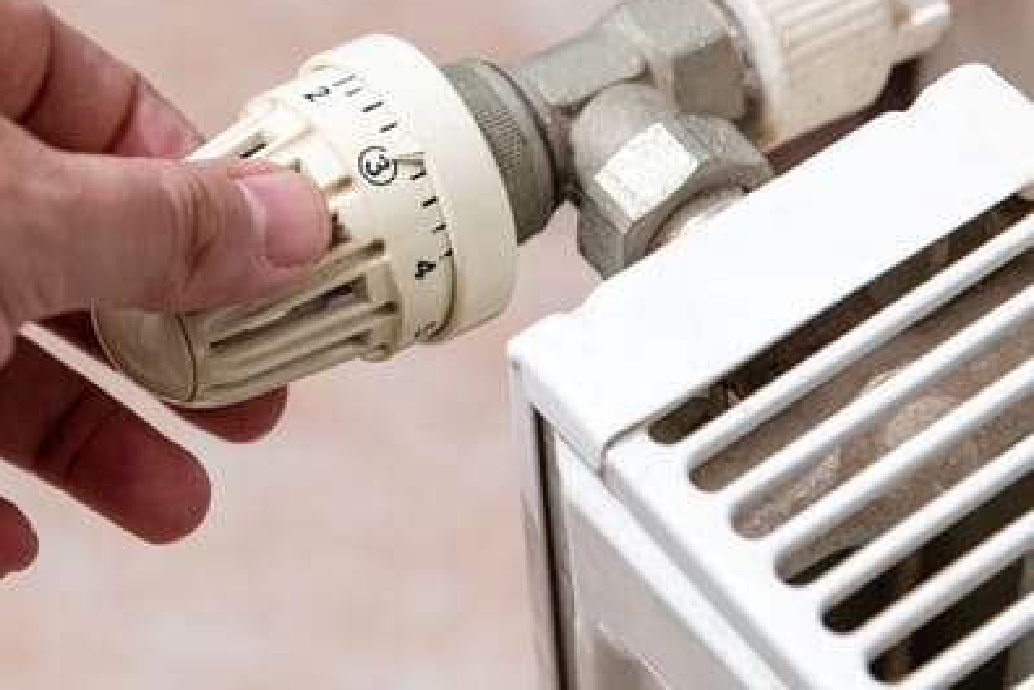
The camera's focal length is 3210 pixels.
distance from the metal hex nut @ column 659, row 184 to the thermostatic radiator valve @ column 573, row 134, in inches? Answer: Approx. 0.8in.
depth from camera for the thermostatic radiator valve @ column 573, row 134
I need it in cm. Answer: Approx. 51.0cm.
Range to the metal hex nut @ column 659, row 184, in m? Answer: Approx. 0.496m.
